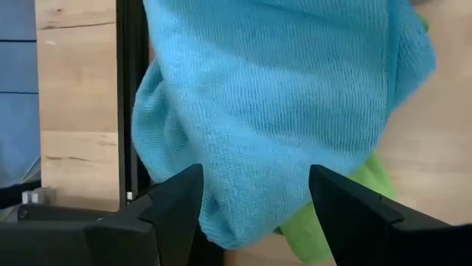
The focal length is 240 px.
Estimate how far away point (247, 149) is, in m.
0.133
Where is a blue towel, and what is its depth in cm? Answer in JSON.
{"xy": [287, 96], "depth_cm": 14.0}
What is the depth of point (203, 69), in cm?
14.1
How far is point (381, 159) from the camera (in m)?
0.189
